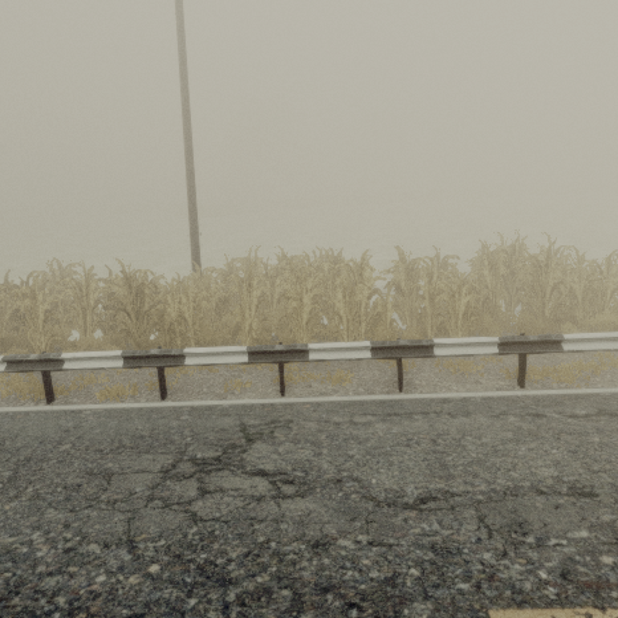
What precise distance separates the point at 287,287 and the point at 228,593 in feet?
21.9

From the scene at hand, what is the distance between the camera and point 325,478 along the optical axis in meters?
5.04

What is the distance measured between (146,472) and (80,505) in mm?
733

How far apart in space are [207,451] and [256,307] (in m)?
4.30

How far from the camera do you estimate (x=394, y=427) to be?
6.00m

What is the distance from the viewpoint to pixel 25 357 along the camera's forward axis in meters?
7.07

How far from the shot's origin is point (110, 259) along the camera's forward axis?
1090 inches

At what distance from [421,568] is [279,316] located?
6.85 metres

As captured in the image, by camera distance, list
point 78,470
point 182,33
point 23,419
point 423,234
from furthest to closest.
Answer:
1. point 423,234
2. point 182,33
3. point 23,419
4. point 78,470

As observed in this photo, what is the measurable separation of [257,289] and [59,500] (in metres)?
5.76

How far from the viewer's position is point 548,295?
964 centimetres

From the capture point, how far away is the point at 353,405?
22.0 feet

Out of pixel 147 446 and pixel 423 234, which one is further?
pixel 423 234

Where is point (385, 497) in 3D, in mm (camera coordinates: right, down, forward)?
(799, 1945, 4682)

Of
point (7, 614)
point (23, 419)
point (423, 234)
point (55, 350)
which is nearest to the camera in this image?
point (7, 614)

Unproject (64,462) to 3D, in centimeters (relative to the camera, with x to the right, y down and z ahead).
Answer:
(-308, 189, 560)

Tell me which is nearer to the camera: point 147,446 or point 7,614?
point 7,614

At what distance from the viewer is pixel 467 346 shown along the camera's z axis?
271 inches

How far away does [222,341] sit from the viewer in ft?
31.8

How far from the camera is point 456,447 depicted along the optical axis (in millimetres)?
5479

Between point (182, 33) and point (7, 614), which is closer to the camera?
point (7, 614)
